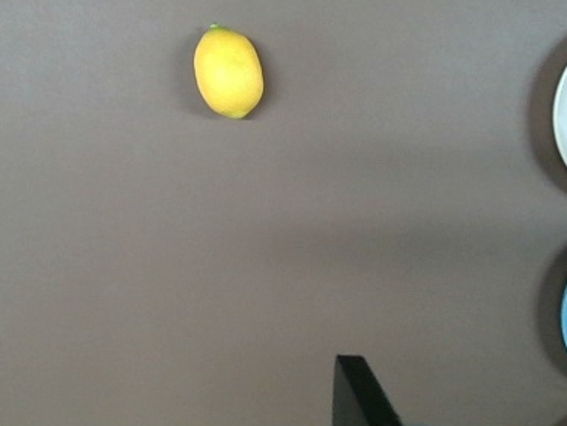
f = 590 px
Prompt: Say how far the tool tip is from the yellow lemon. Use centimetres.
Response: 40.1 centimetres.

